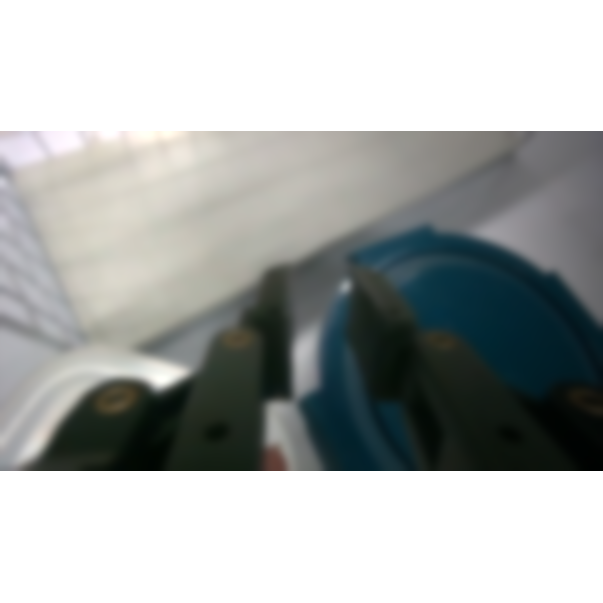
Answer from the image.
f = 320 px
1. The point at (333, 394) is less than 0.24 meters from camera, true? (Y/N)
Y
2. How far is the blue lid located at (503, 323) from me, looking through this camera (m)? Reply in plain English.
Its depth is about 0.155 meters.
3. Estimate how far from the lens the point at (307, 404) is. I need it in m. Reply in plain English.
0.129 meters.
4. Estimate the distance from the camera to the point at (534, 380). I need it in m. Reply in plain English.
Approximately 0.147 meters.
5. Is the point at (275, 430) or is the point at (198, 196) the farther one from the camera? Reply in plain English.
The point at (198, 196), by depth.
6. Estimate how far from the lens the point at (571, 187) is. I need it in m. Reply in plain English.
Its depth is about 0.305 meters.
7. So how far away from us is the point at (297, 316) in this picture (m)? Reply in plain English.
Approximately 0.213 meters.
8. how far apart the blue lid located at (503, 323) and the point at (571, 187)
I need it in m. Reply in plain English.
The distance is about 0.250 meters.
